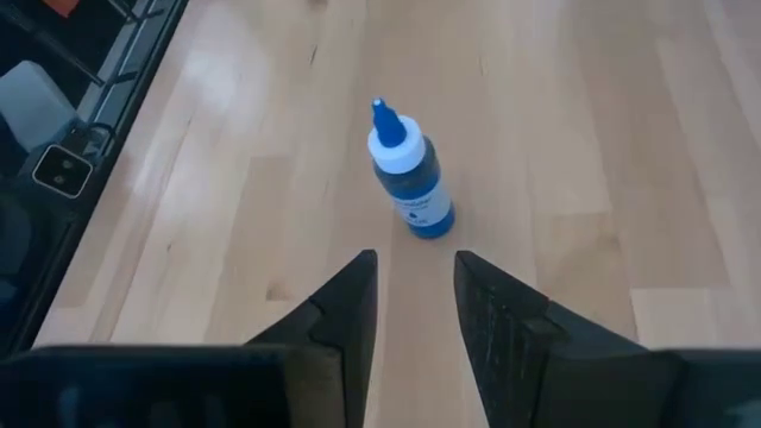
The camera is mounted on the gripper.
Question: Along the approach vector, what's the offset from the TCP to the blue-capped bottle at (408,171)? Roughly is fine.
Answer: 10 cm

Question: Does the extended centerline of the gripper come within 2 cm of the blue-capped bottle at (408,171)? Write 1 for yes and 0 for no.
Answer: 1

